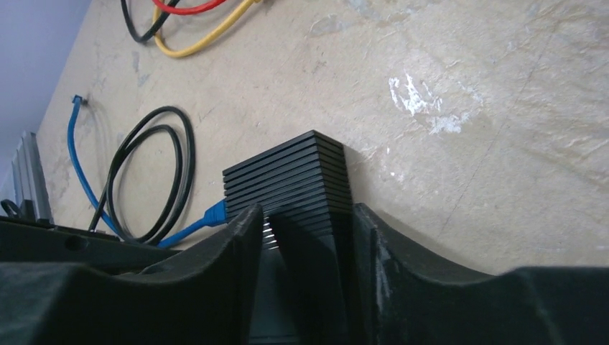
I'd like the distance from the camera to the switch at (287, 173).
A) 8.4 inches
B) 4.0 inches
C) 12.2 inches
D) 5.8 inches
D
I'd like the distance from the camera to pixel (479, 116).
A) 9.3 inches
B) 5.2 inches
B
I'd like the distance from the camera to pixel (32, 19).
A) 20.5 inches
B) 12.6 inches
A
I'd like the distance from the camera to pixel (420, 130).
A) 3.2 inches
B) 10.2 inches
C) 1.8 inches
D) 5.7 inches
D
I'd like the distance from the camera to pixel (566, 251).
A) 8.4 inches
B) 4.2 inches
B
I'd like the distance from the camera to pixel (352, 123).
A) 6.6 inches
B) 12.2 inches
A
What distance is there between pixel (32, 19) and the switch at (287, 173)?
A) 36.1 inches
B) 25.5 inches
B
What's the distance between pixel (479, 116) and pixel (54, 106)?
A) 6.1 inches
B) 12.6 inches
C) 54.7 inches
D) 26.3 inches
D
